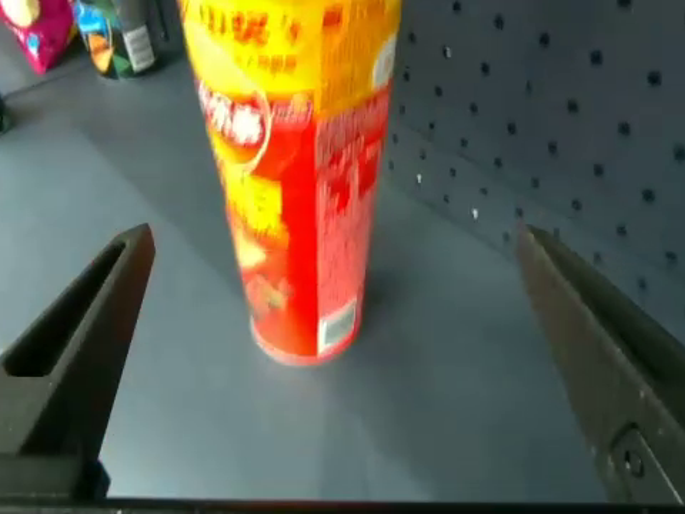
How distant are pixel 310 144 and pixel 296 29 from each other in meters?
0.04

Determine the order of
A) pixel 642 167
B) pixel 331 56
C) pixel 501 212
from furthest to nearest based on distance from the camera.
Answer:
pixel 501 212 → pixel 642 167 → pixel 331 56

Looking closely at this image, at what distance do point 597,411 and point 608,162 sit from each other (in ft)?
0.65

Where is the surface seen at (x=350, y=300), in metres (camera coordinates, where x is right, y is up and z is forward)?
(0.004, -0.022, 0.237)

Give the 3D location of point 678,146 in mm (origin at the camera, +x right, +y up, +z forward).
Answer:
(153, 51, 232)

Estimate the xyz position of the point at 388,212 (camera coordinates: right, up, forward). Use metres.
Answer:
(0.034, 0.033, 0.354)

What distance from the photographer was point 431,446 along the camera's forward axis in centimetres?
24.5

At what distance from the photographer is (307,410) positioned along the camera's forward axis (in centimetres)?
25.1

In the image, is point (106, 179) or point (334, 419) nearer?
point (334, 419)

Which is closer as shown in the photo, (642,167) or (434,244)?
(642,167)

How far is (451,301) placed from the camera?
302 mm

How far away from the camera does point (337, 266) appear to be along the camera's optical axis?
0.21 metres

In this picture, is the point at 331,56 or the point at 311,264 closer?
the point at 331,56

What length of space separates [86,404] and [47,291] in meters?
0.25

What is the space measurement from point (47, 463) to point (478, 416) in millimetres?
232

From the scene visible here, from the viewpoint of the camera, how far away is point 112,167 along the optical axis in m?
0.37

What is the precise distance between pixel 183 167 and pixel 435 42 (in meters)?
0.21

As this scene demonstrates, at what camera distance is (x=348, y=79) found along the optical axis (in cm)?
13.7

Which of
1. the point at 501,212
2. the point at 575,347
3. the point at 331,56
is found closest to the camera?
the point at 575,347

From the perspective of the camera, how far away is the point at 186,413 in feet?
0.80

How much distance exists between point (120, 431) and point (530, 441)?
0.693ft

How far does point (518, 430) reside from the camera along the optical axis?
0.835 feet

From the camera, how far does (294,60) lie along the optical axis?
125mm
